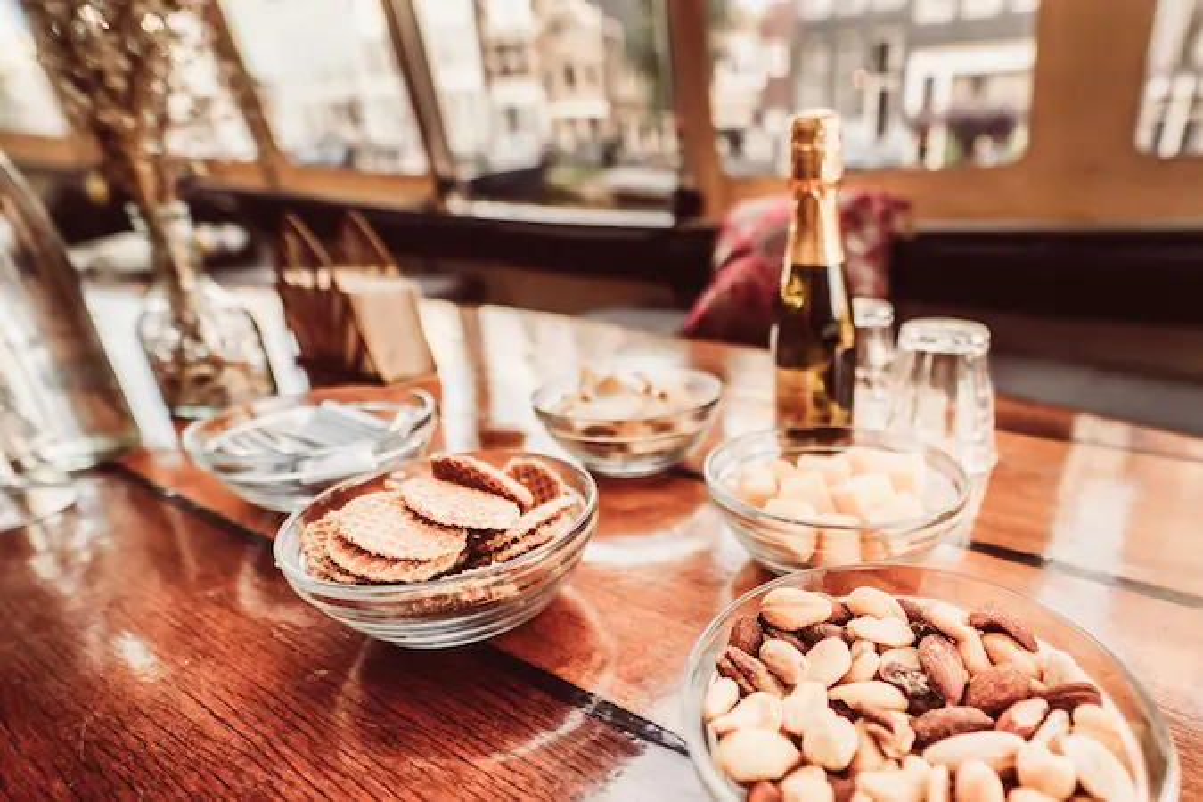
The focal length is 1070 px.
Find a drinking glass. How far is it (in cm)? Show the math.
Location: (945, 389)
Edge pixels: (925, 318), (970, 473)
Size in pixels = sqrt((970 - 925)**2 + (473 - 318)**2) = 161 px
True size ~ 9.8 cm
Depth = focal length * true size / size in pixels = 1070 * 9.8 / 161 = 65.1 cm
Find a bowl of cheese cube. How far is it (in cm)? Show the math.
Location: (834, 496)
Edge pixels: (710, 491), (968, 499)
Size in pixels = sqrt((968 - 710)**2 + (499 - 491)**2) = 258 px
True size ~ 12.5 cm
Depth = focal length * true size / size in pixels = 1070 * 12.5 / 258 = 51.8 cm
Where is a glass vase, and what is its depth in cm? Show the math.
Location: (196, 327)
Edge pixels: (154, 211), (225, 407)
Size in pixels = sqrt((225 - 154)**2 + (407 - 211)**2) = 208 px
True size ~ 16.1 cm
Depth = focal length * true size / size in pixels = 1070 * 16.1 / 208 = 82.8 cm
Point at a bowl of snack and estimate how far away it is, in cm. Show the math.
Location: (441, 548)
Edge pixels: (284, 572), (594, 519)
Size in pixels = sqrt((594 - 284)**2 + (572 - 519)**2) = 314 px
True size ~ 14.2 cm
Depth = focal length * true size / size in pixels = 1070 * 14.2 / 314 = 48.4 cm
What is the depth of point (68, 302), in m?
0.729
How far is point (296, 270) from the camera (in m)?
0.900
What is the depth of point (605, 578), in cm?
54.6
